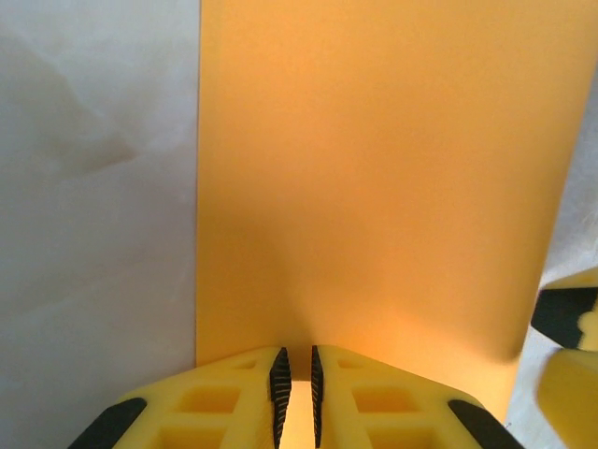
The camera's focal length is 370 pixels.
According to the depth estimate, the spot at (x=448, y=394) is 2.6 inches from the camera.
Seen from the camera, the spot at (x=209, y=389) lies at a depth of 2.8 inches.
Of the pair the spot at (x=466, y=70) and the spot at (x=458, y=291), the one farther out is the spot at (x=458, y=291).
